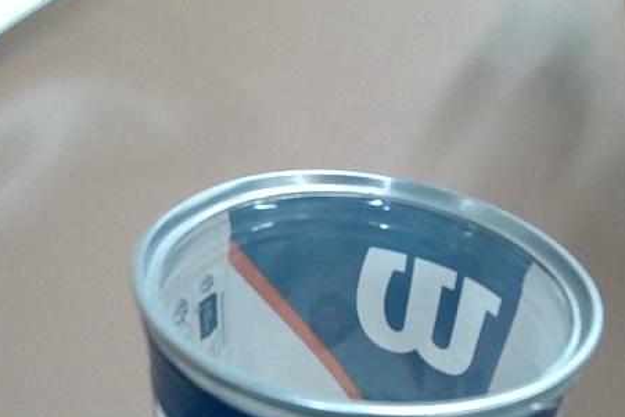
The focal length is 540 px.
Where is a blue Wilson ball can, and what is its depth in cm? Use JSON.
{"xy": [373, 342], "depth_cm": 14.6}
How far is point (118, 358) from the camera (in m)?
0.354
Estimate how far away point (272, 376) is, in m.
0.146
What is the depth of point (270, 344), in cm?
14.1
